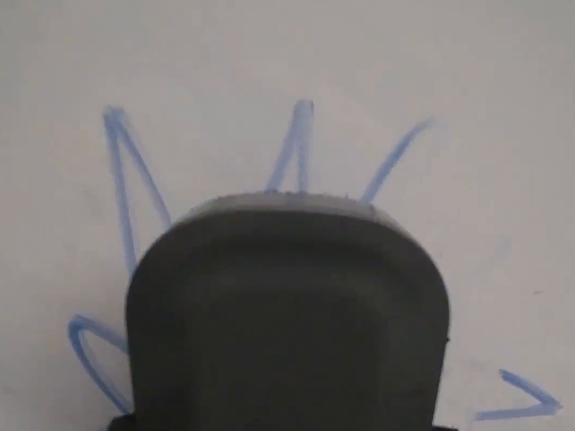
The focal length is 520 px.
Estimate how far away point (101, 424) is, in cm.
15.7
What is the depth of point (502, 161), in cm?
13.6
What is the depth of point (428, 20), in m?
0.12
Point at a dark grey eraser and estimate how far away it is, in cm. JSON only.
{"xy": [285, 326], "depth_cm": 9.6}
